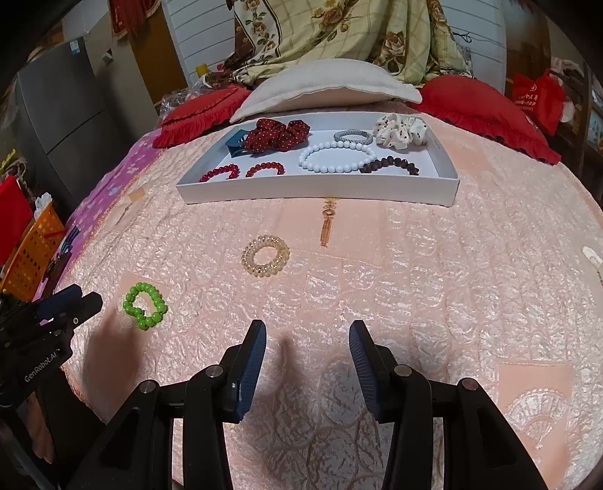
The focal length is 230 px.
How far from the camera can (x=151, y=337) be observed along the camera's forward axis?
168 mm

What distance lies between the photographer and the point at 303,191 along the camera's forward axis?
9.12 inches

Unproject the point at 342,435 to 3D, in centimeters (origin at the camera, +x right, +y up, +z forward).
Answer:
(2.3, -9.8, 10.9)

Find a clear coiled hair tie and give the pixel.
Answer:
(266, 256)

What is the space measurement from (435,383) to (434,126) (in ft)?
1.425

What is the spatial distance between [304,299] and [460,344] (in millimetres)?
118

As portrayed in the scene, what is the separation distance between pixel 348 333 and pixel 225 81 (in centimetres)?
108.1

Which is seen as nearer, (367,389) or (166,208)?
(367,389)

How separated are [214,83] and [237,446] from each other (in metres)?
1.178

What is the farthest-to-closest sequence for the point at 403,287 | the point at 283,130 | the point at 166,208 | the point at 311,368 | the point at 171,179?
the point at 171,179 → the point at 283,130 → the point at 166,208 → the point at 403,287 → the point at 311,368

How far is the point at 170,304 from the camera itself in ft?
0.612

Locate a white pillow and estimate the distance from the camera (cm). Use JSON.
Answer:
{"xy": [328, 94], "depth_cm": 37.6}

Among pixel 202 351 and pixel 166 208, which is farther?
pixel 166 208

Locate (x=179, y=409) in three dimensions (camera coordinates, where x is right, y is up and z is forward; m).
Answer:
(-0.044, -0.050, 0.062)

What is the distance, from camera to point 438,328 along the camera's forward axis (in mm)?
136

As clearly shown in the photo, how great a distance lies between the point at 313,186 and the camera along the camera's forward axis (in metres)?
0.224

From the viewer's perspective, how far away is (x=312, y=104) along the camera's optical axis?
0.419m

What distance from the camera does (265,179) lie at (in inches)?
8.86

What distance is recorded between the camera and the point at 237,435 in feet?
0.379

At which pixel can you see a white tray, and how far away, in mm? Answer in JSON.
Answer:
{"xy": [320, 192], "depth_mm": 229}
